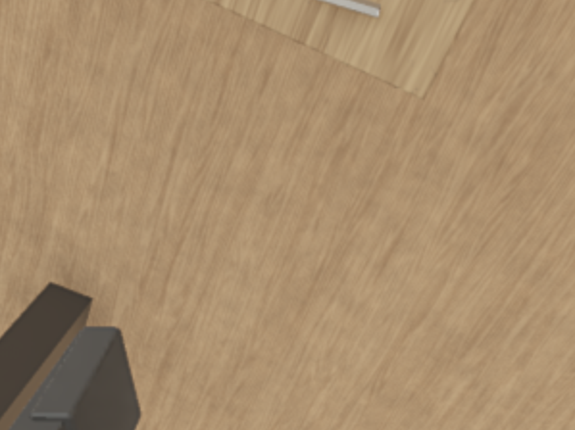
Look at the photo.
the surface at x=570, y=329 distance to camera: 1.45 m
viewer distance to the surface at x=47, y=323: 1.58 m
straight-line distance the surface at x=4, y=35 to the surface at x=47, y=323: 0.64 m
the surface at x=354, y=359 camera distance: 1.63 m
